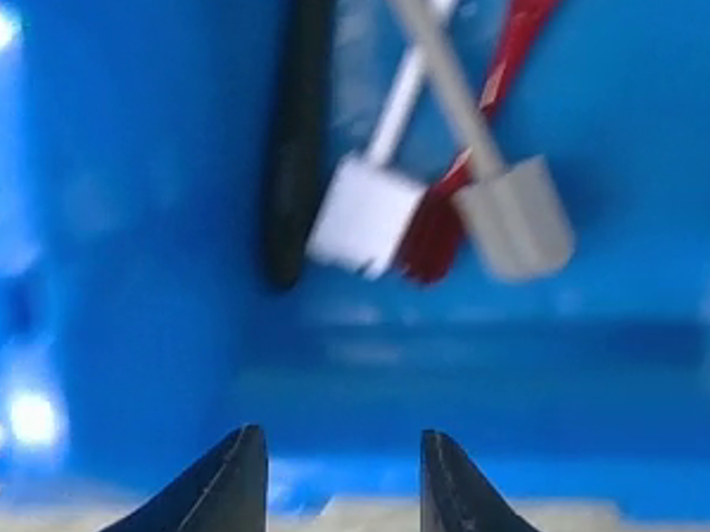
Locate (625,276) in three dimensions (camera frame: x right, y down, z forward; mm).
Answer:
(72, 3, 247)

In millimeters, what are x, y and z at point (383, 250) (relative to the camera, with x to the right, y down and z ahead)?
(7, -4, 239)

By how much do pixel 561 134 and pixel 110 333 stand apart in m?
0.13

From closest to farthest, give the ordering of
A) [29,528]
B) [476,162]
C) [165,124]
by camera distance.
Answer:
1. [165,124]
2. [476,162]
3. [29,528]

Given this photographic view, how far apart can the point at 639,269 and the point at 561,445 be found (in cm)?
5.9

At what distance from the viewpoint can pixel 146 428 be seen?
0.19m

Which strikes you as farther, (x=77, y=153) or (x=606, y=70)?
(x=606, y=70)

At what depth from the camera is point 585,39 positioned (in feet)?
0.77

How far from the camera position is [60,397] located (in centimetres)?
15.6

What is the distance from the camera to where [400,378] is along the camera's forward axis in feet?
0.82

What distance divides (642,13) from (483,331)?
90 millimetres

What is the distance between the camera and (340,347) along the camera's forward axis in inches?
10.28

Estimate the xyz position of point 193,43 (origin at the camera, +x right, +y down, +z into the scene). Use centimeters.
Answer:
(-3.7, -5.1, 22.2)

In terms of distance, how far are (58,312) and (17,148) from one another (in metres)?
0.03

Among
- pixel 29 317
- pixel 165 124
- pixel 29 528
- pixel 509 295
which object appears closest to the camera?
pixel 29 317

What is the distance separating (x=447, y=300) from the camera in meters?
0.26

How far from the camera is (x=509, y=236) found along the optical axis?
0.736ft

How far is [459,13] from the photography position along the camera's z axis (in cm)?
23.7

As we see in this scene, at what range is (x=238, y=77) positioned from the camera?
0.805ft

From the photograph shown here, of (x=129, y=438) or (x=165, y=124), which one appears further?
(x=165, y=124)

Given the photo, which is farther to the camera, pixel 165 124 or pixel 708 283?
pixel 708 283

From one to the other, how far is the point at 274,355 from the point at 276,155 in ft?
0.18

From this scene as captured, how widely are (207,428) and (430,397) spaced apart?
0.06 meters
